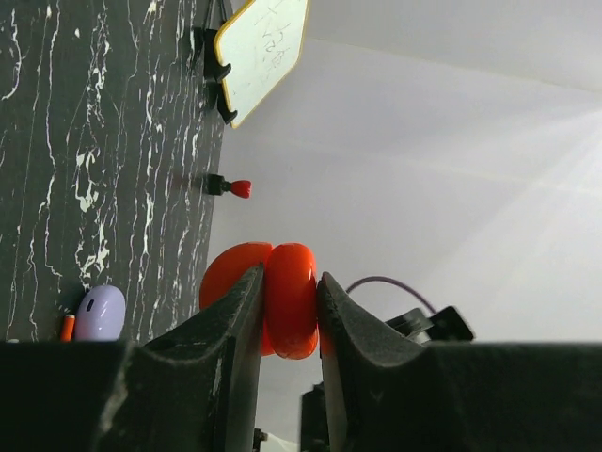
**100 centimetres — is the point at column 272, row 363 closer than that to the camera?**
Yes.

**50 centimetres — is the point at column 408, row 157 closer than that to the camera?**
No.

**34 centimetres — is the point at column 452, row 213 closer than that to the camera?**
No.

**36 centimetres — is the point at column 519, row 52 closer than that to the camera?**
No.

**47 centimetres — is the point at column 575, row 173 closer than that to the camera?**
No.

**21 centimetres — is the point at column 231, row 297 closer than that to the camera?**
Yes.

